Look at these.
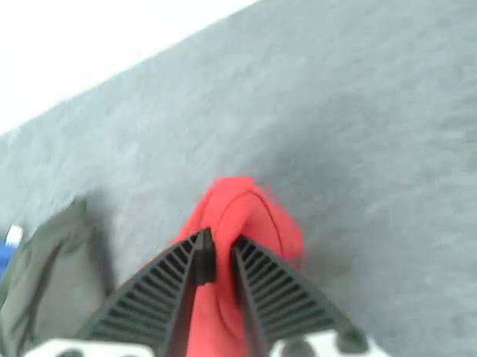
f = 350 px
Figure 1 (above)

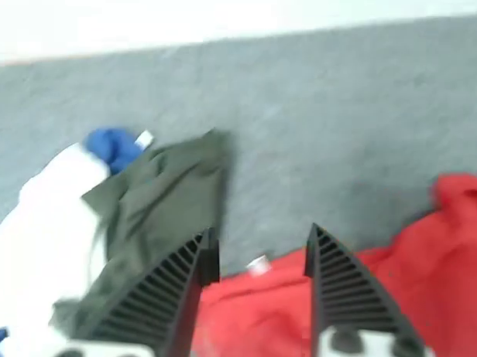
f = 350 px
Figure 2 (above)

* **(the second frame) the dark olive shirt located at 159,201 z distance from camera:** 13 in
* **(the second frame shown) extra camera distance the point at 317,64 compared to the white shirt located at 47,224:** 3 in
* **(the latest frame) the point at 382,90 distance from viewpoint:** 16 in
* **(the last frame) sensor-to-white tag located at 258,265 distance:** 13 in
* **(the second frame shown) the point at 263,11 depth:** 17 in
